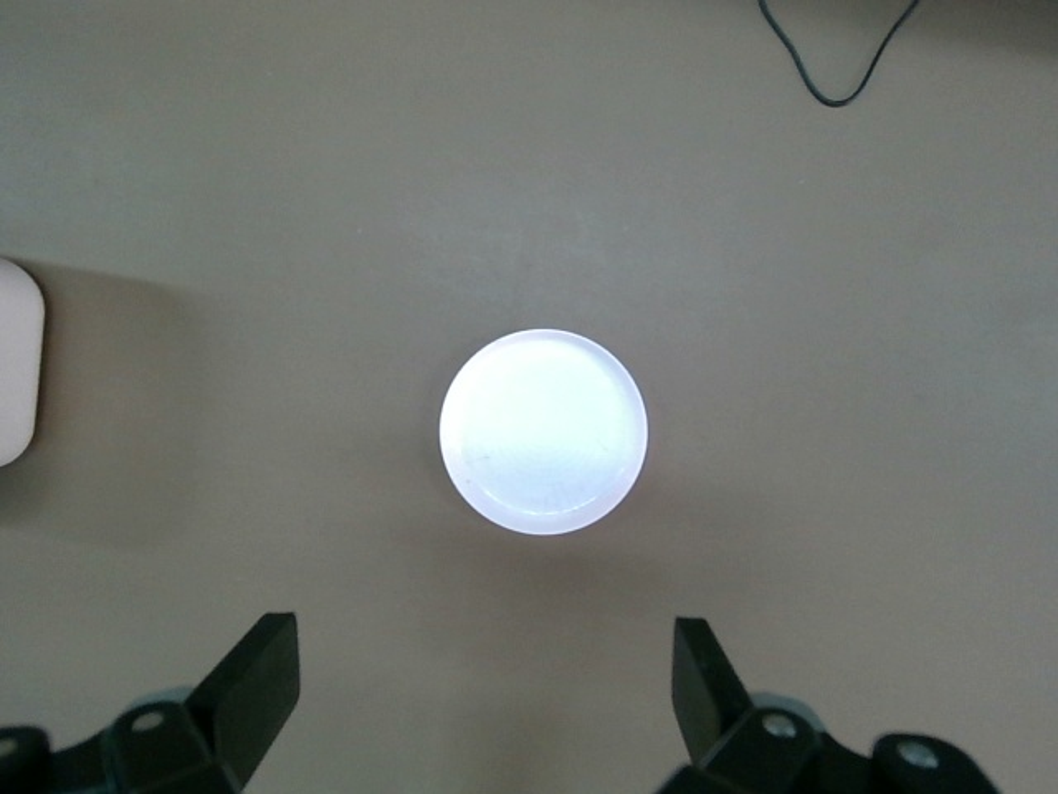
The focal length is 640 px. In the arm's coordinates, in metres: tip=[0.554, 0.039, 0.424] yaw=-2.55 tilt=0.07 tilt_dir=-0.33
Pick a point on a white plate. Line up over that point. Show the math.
White plate: pixel (541, 414)
Going straight down, the gripper lands at: (538, 438)
Gap right in the image ≈ 0.004 m
Gap up in the image ≈ 0.022 m
Image right, in the arm's axes = (cos(yaw), sin(yaw)) = (cos(-2.55), sin(-2.55)) = (-0.830, -0.558)
Image up, in the arm's axes = (-sin(yaw), cos(yaw)) = (0.558, -0.830)
Move = gap right × image right + gap up × image up = 0.004 × (-0.830, -0.558) + 0.022 × (0.558, -0.830) = (0.009, -0.020) m
Goal = tip + move = (0.554, 0.039) + (0.009, -0.020) = (0.563, 0.019) m
Distance to move = √(0.009² + (-0.020)²) = 0.022 m
Lined up to begin with (within 0.02 m)? 0.022 ≥ 0.02, so no
